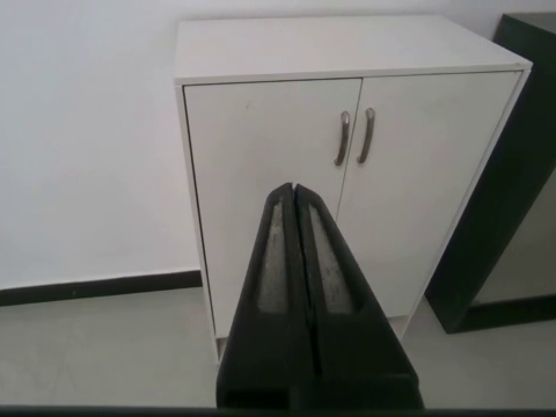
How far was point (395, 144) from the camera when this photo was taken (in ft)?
1.819

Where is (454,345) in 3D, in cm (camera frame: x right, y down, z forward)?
(45.3, 35.3, 98.5)

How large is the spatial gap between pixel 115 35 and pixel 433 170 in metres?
0.560

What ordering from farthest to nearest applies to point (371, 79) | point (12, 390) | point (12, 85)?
1. point (12, 390)
2. point (12, 85)
3. point (371, 79)

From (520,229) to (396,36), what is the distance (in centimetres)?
44.4

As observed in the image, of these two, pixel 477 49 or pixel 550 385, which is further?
pixel 550 385

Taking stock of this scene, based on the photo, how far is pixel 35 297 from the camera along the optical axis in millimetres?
963

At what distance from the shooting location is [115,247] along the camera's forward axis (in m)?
0.918

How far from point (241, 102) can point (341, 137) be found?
0.488ft

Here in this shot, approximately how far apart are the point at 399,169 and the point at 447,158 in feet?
0.254

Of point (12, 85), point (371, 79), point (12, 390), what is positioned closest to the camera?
point (371, 79)

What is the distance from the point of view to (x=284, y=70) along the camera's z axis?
452 mm

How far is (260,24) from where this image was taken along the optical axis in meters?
0.603

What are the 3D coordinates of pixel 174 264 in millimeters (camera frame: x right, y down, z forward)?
(-276, 149, 998)

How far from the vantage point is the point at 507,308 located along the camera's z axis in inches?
38.63

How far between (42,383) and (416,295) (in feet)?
2.867

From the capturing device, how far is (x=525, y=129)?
69.1cm

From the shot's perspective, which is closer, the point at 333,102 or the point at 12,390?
the point at 333,102

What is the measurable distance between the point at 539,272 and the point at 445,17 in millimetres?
599

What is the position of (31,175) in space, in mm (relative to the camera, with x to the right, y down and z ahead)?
(-499, -67, 748)

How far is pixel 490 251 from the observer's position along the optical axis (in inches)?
31.48

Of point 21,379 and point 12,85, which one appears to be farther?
point 21,379

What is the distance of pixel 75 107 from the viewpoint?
26.72 inches
